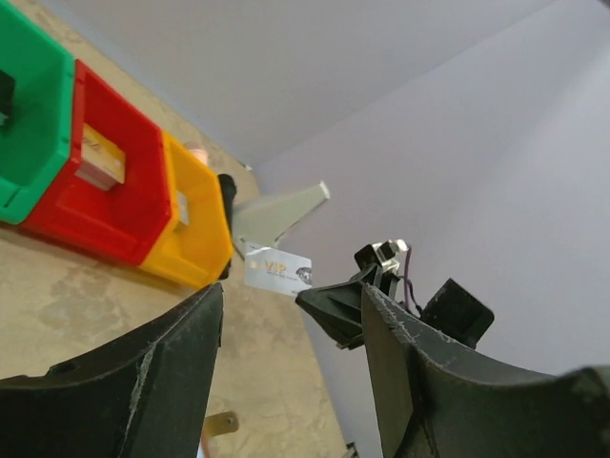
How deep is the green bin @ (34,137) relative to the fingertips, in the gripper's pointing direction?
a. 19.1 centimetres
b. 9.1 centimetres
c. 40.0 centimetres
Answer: a.
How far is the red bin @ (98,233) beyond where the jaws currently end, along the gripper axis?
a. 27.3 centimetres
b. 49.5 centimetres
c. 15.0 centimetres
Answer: c.
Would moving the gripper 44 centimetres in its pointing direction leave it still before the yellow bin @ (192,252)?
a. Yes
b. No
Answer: b.
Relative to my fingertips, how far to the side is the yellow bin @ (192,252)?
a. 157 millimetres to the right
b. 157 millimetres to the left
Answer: b.
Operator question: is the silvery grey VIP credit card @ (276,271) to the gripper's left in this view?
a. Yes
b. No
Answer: a.
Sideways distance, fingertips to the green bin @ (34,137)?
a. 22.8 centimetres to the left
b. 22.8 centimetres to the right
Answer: a.
